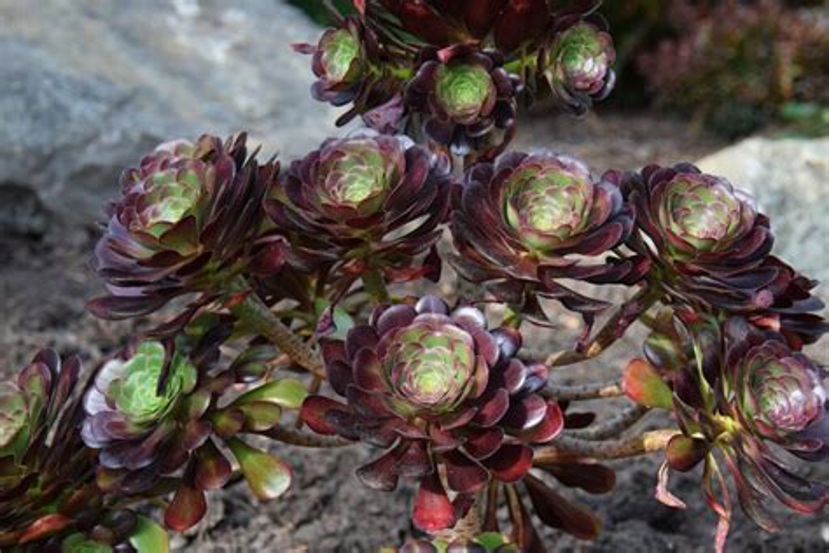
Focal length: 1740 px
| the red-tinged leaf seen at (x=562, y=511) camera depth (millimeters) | 1055 |
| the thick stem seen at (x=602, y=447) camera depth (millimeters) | 1003 |
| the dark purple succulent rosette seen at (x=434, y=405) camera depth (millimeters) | 827 |
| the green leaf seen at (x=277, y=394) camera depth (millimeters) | 950 |
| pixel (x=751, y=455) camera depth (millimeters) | 870 |
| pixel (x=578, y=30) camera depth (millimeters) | 927 |
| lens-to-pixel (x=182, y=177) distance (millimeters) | 877 |
